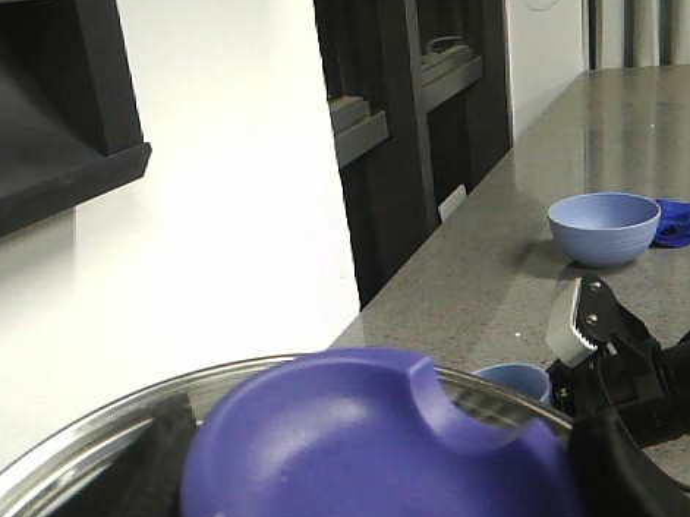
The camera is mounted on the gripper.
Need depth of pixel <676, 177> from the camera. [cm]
Approximately 129.9 cm.
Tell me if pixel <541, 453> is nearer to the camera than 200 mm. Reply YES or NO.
YES.
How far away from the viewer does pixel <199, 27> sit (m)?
Approximately 0.625 m.
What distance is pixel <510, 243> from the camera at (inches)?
Approximately 43.3 in.
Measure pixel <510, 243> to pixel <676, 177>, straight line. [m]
Approximately 0.423 m.
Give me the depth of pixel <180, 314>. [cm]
Approximately 63.8 cm.
